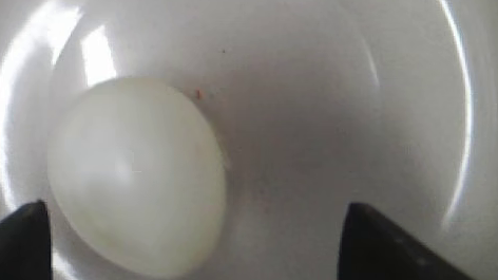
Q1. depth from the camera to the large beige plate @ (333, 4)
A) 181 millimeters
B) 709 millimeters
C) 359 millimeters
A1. A)

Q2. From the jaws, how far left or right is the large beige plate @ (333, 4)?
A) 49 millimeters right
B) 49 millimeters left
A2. A)

